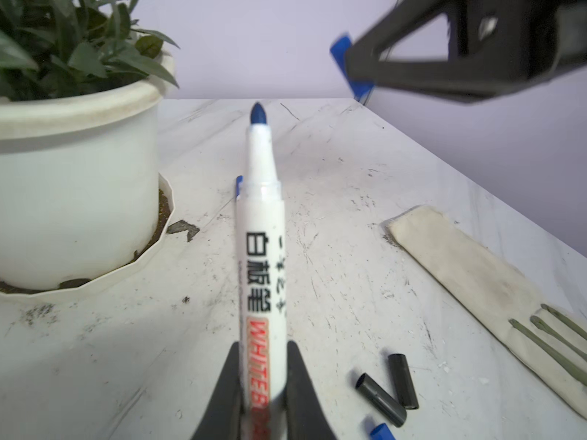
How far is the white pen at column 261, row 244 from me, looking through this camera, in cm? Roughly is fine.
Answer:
About 6 cm.
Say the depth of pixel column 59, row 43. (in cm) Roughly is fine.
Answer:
About 9 cm.
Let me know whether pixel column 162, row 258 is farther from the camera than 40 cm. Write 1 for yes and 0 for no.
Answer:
0
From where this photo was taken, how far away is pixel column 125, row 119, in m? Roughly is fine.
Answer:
Its depth is about 0.12 m.
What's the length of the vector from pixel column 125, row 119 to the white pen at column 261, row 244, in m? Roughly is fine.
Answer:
Close to 0.11 m.
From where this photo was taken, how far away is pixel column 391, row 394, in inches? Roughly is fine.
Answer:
8 in, roughly.
